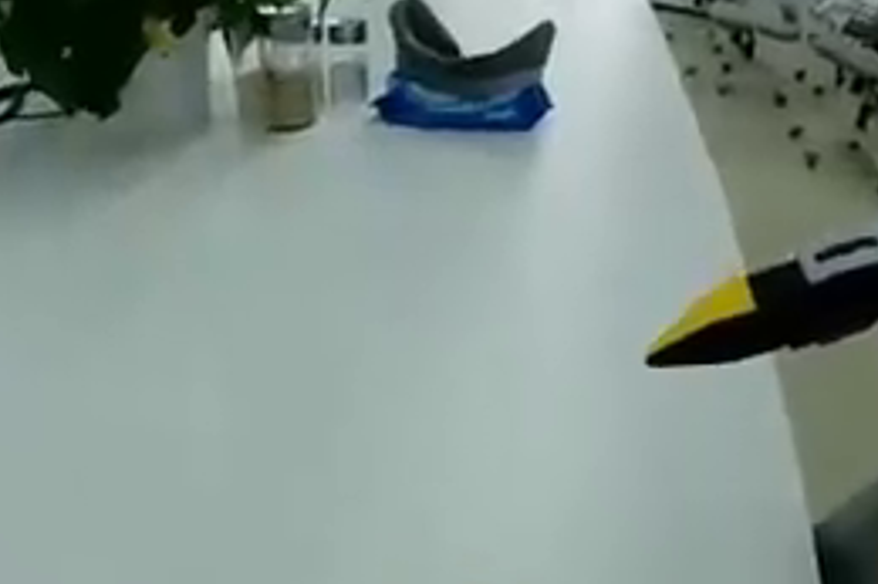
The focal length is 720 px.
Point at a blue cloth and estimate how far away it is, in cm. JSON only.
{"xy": [406, 106], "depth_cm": 68.4}
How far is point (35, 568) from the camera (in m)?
0.28
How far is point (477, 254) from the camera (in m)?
0.51
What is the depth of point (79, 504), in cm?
31.3
